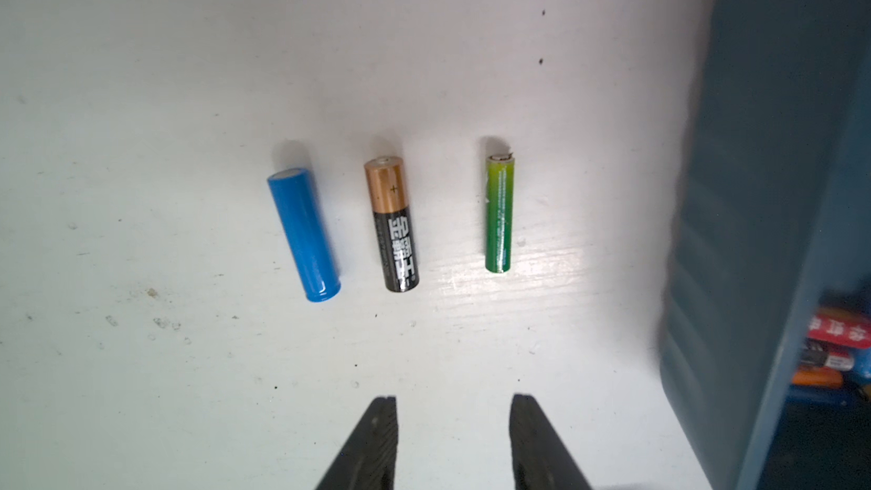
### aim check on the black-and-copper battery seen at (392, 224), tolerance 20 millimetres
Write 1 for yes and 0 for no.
0

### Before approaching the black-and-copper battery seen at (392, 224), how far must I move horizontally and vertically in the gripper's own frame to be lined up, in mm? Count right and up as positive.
[-23, 28]

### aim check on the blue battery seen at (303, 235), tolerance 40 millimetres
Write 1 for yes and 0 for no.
0

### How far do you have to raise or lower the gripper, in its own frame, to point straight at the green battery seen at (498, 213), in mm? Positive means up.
30

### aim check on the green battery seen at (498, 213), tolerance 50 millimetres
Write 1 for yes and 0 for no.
1

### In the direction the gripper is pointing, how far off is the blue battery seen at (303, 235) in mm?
49

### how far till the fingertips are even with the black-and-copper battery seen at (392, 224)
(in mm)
48

